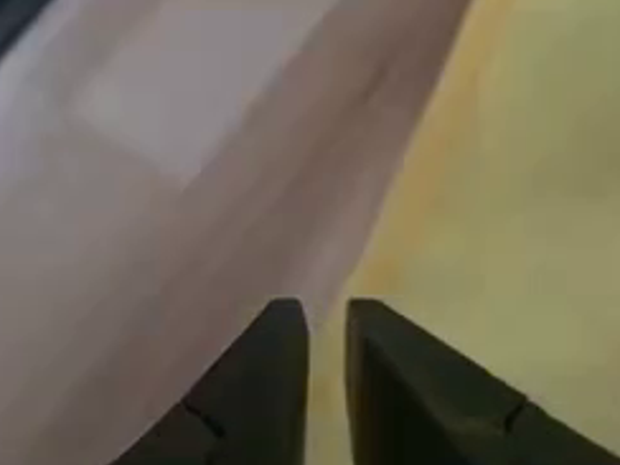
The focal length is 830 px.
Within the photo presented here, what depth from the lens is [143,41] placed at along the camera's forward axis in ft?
0.533

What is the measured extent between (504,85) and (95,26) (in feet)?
0.271

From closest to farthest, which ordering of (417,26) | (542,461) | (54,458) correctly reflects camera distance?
(542,461) → (54,458) → (417,26)

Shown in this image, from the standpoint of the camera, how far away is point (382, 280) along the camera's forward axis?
0.439ft

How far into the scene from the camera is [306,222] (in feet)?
0.474

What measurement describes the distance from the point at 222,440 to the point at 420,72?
3.96 inches

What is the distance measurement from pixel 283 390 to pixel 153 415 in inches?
2.53

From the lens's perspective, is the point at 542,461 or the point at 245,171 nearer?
the point at 542,461

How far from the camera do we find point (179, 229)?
0.147 meters

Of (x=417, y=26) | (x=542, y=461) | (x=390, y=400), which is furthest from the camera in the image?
(x=417, y=26)

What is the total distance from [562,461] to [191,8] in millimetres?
124

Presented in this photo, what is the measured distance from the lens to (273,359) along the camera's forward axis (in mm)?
84

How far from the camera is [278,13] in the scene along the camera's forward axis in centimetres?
16.1

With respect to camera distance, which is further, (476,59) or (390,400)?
(476,59)

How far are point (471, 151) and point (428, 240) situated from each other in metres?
0.017

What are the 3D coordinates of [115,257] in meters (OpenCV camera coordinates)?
(-0.035, 0.004, 0.147)

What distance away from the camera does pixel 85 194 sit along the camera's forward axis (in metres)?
0.152

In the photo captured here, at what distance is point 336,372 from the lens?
0.134 m

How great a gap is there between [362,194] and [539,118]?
3.2cm

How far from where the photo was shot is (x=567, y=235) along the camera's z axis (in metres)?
0.131

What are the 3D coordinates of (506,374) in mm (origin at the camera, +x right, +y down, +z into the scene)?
(29, 21, 126)

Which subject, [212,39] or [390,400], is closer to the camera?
[390,400]

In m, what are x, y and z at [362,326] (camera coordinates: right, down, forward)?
(0.006, 0.011, 0.099)
